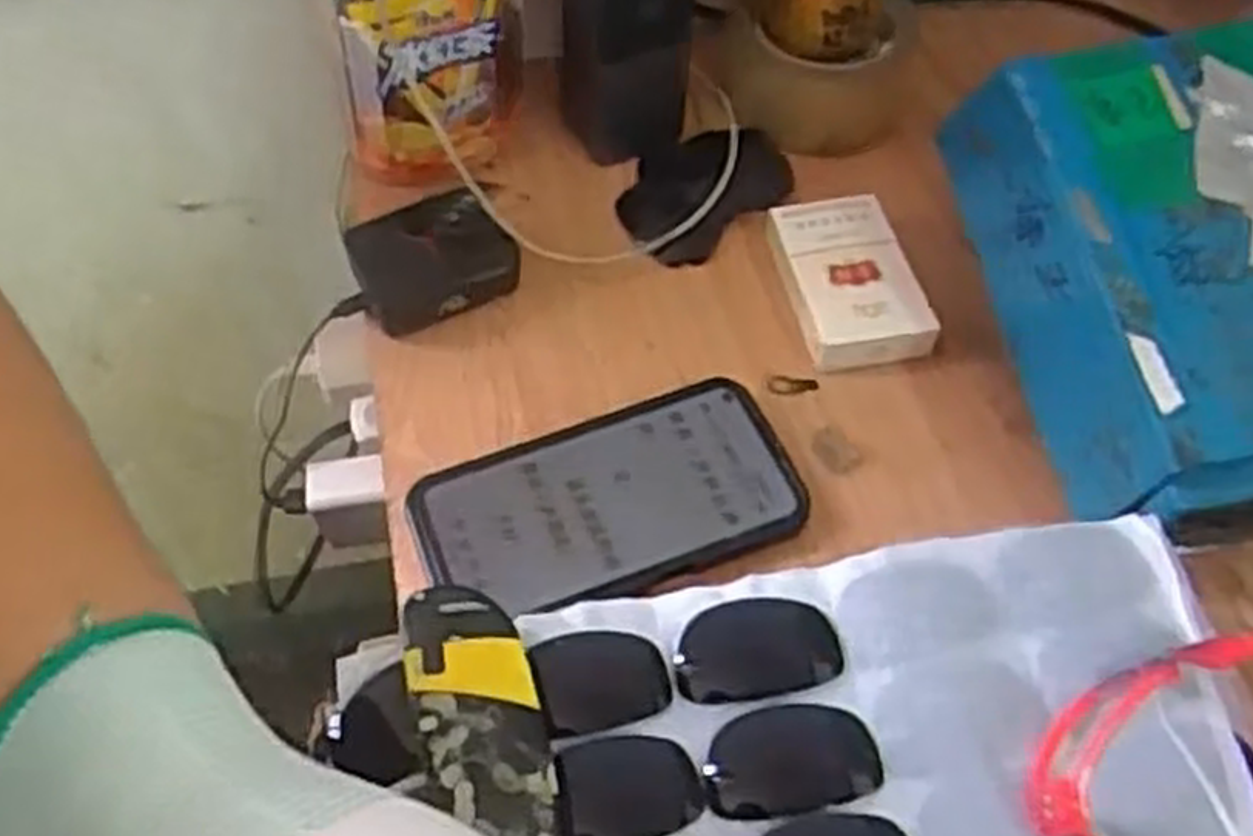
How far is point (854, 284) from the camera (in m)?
0.579
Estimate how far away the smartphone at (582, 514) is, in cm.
53.0
